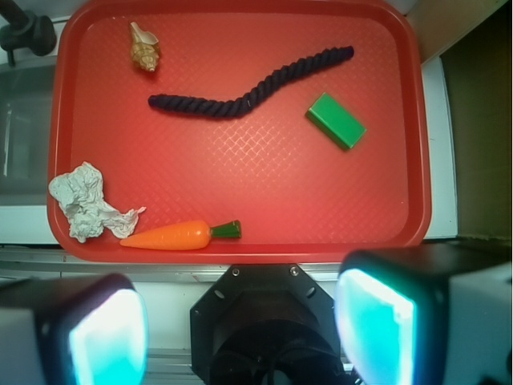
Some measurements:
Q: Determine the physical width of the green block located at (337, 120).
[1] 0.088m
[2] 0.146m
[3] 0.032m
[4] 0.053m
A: [3]
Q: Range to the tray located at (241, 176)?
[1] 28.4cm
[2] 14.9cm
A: [1]
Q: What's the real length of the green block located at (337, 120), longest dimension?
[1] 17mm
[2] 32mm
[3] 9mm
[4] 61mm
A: [4]
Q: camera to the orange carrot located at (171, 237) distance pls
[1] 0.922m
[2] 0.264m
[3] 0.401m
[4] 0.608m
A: [2]
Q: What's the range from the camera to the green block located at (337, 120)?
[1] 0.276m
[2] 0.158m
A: [1]
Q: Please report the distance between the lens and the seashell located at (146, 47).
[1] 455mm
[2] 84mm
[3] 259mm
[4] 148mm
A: [3]
